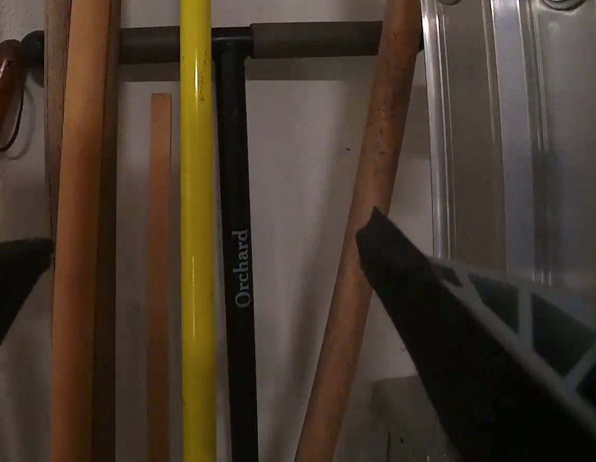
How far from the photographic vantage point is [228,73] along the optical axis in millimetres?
449

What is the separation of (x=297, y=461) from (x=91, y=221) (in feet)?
0.915

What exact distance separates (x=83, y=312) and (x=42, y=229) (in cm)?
15.6

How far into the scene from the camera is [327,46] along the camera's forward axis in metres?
0.465

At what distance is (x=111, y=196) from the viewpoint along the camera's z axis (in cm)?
39.5

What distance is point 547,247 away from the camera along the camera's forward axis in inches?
11.55

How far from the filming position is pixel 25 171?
18.09 inches

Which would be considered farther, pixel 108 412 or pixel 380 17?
pixel 380 17

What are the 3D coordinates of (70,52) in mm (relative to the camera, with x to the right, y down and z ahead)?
(-174, -133, 353)

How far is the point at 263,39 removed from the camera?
1.460 ft

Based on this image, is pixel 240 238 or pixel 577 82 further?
pixel 240 238

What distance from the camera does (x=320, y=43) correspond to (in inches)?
18.18

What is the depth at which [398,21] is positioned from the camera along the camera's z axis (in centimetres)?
40.4

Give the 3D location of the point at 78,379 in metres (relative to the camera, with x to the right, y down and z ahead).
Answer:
(-0.158, 0.114, 0.371)

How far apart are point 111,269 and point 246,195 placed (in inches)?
5.79

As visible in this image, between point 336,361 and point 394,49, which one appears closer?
point 394,49

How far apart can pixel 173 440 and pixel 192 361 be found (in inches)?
6.50
